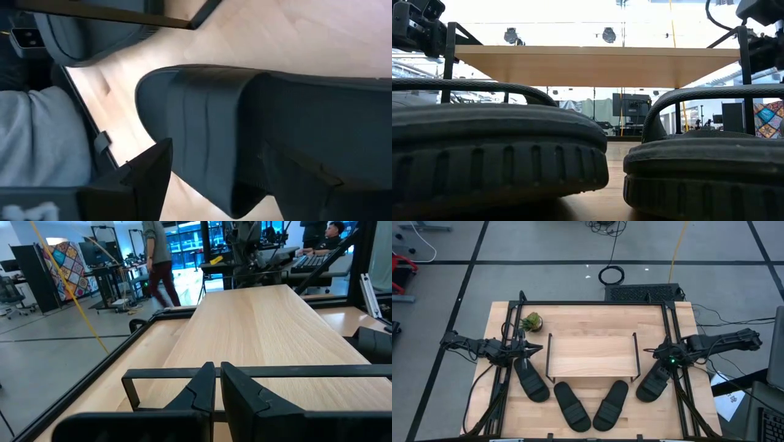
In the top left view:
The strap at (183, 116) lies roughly 70 mm from the fingertips.
